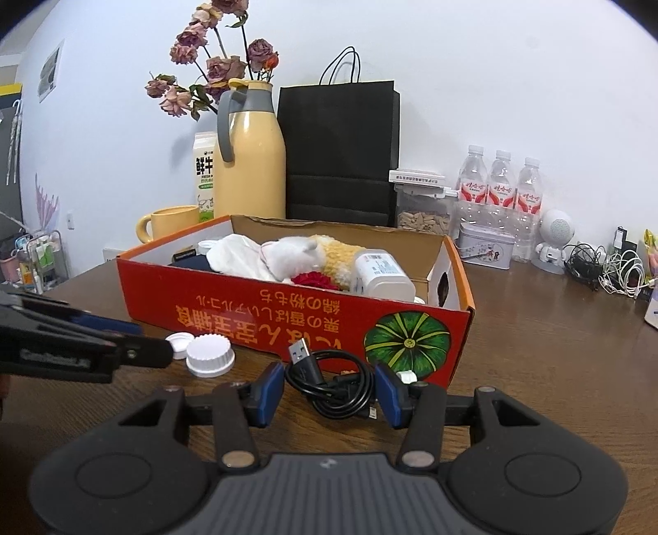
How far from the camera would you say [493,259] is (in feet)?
1.644

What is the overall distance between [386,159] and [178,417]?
549 millimetres

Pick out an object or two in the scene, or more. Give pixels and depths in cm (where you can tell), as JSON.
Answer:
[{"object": "coiled black USB cable", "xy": [329, 382]}, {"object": "box", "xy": [288, 312], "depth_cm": 21.7}]

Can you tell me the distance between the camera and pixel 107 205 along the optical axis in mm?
1003

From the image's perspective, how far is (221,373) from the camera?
8.75 inches

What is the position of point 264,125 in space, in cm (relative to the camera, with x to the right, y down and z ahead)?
(-11.3, -30.0, 46.6)

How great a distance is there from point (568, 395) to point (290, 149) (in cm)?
62.6

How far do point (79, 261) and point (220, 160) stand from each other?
1.407 metres

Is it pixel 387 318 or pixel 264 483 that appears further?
pixel 387 318

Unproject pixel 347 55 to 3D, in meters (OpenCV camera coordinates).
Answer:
(0.042, -0.558, 0.544)

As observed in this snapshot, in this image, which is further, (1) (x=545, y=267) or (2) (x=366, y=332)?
(1) (x=545, y=267)

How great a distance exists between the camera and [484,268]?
1.622 ft

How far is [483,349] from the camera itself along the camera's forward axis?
26.7 centimetres

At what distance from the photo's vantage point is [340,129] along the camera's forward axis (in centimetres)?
53.3

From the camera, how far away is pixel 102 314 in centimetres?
29.4

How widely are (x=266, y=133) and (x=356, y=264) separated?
337 mm

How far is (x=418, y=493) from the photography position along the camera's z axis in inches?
1.80

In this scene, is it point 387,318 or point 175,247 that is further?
point 175,247
